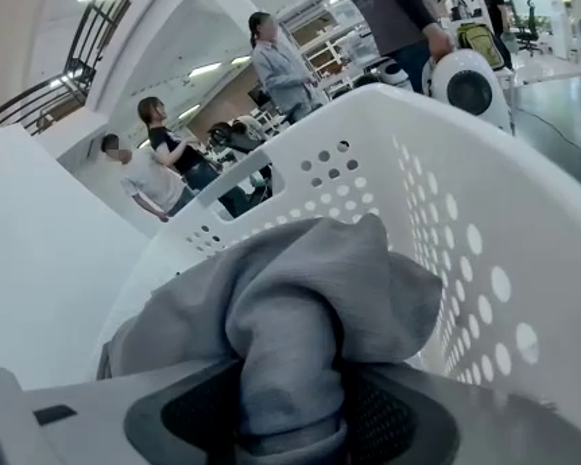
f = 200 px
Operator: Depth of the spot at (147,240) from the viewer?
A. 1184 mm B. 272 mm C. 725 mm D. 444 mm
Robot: A.
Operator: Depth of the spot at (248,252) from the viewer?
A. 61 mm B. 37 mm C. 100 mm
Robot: C.
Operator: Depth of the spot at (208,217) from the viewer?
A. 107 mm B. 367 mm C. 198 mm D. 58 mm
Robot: C.
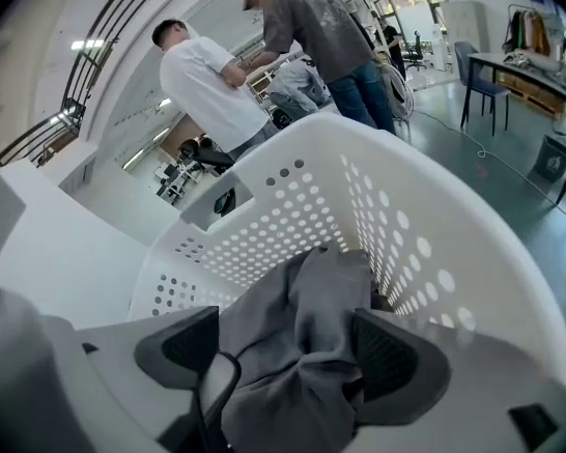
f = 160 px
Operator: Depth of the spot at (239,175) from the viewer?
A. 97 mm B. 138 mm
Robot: B.
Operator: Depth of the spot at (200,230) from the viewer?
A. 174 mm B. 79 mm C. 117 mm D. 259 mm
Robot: A.
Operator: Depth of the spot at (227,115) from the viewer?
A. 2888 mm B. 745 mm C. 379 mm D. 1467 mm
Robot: B.
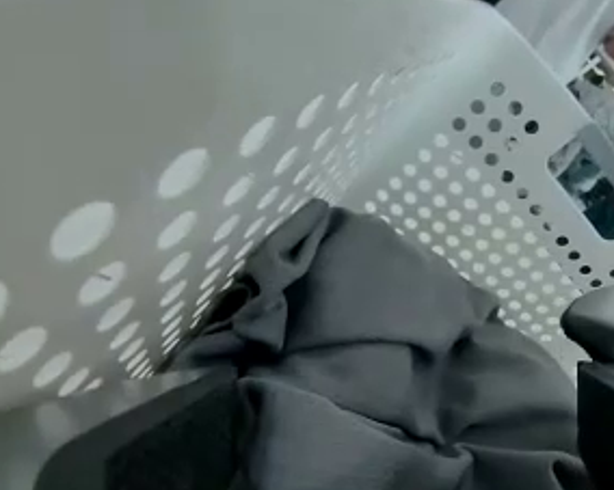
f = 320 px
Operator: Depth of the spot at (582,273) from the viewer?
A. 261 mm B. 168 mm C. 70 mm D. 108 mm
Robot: B.
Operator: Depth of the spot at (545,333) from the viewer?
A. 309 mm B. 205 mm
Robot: B.
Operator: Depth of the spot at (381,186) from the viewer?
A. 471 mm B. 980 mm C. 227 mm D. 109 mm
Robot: C.
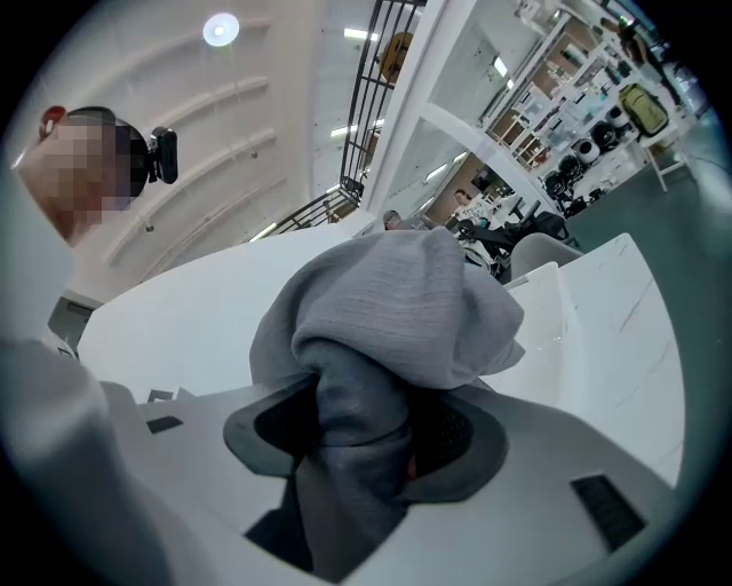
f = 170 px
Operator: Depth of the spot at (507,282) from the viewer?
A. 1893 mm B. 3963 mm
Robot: A.
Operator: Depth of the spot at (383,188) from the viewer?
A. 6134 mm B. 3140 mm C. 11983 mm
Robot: B.
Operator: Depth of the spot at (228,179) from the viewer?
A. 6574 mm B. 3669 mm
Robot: B.
